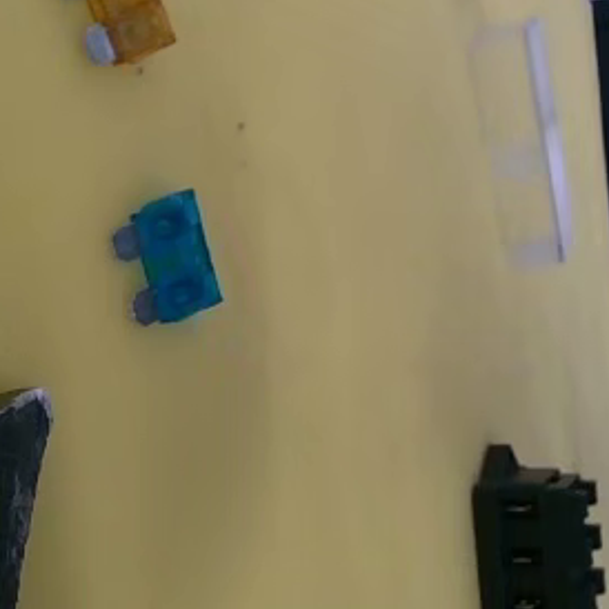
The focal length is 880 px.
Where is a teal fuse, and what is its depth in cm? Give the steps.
Pixel: (176, 256)
Edge pixels: (150, 204), (183, 319)
Apparent size = √((183 − 150)² + (319 − 204)²) = 120 px
Real size ≈ 1.7 cm
Distance = focal length × real size ÷ apparent size = 880 × 1.7 ÷ 120 = 12.5 cm
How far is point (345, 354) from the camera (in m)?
0.186
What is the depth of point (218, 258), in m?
0.142
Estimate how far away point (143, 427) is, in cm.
11.9
